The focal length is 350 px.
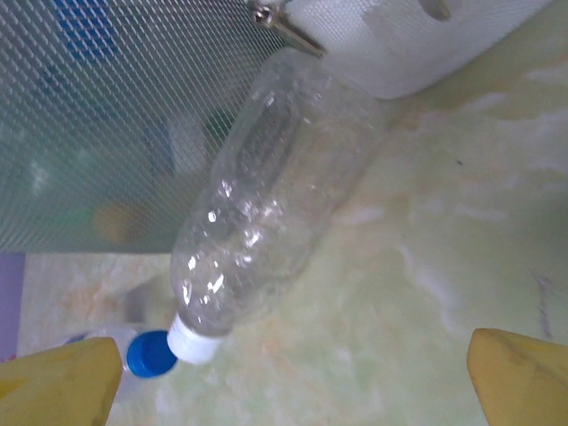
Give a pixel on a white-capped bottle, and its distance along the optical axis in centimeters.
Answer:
(266, 205), 14.3 centimeters

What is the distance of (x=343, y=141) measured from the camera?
14.2 centimetres

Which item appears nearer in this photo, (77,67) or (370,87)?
(77,67)

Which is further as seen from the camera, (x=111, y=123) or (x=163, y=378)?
(x=163, y=378)

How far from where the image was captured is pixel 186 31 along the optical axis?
15.3 centimetres

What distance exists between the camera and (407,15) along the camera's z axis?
117 millimetres

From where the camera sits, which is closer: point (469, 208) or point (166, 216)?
point (469, 208)

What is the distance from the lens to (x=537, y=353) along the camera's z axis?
7.3 cm

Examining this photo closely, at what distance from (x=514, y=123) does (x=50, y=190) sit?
0.626ft

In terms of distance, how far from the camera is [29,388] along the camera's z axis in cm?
6.6

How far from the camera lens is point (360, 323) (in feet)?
0.539

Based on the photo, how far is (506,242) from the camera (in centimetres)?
12.9

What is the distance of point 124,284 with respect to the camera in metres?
0.345

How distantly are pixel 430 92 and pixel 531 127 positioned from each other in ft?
0.150

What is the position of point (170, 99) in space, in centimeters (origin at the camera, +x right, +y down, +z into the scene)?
(-5.1, -5.1, 15.6)

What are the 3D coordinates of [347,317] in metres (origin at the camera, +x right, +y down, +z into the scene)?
(0.031, 0.051, 0.170)

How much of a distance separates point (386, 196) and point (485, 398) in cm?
9.7

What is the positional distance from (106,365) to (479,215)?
5.42 inches
